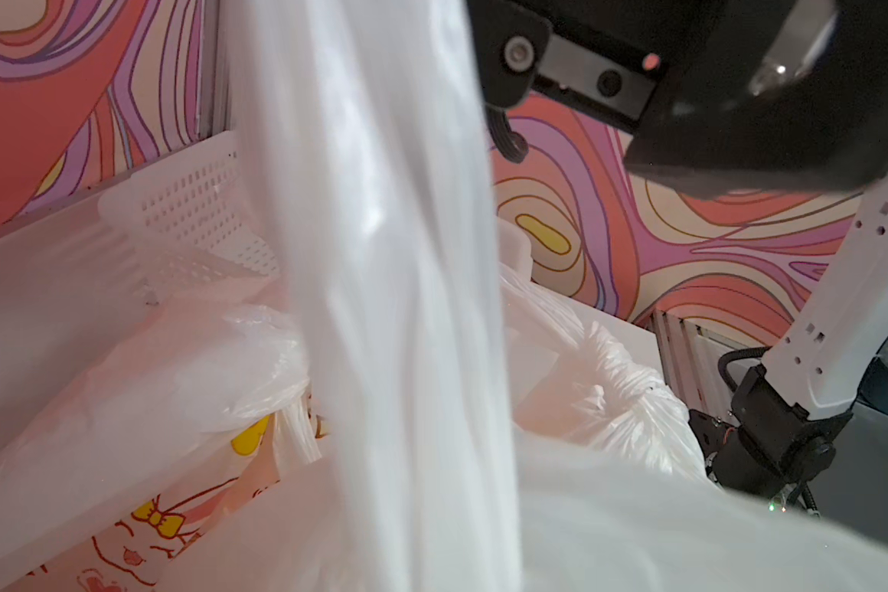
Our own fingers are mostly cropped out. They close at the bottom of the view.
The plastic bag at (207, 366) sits 0.208 metres from the gripper's fingertips.
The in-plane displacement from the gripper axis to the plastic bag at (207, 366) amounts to 0.137 metres to the left and 0.059 metres down.
